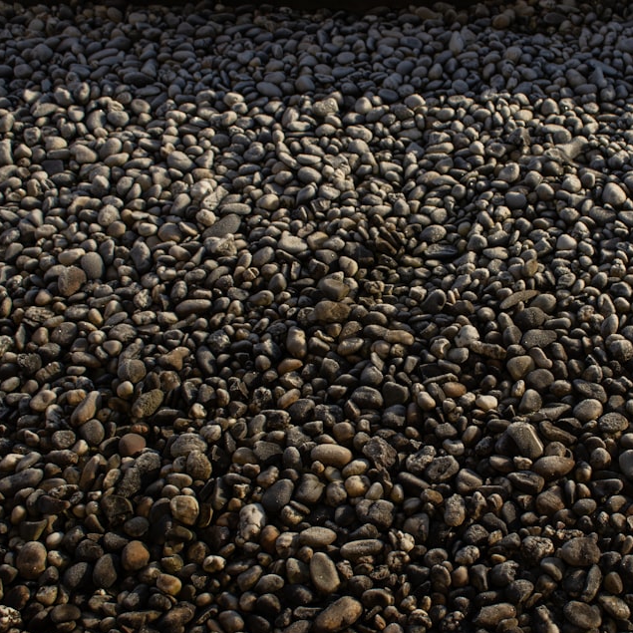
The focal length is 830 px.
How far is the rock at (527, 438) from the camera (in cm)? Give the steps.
Endpoints: (514, 422), (538, 458)
Physical size: about 12.8 cm
Size in pixels = sqrt((538 - 514)^2 + (458 - 422)^2) = 43 px
Distance = focal length * physical size / size in pixels = 830 * 12.8 / 43 = 247.1 cm
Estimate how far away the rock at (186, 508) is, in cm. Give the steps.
Endpoints: (184, 495), (184, 525)
Physical size: about 8.4 cm
Size in pixels = 525 - 495 = 30 px
Distance = focal length * physical size / size in pixels = 830 * 8.4 / 30 = 232.4 cm
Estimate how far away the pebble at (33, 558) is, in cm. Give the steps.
Endpoints: (31, 541), (31, 580)
Physical size: about 10.4 cm
Size in pixels = 580 - 541 = 39 px
Distance = focal length * physical size / size in pixels = 830 * 10.4 / 39 = 221.3 cm
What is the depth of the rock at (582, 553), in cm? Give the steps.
Endpoints: (558, 552), (601, 552)
Physical size: about 11.5 cm
Size in pixels = 601 - 558 = 43 px
Distance = focal length * physical size / size in pixels = 830 * 11.5 / 43 = 222.0 cm
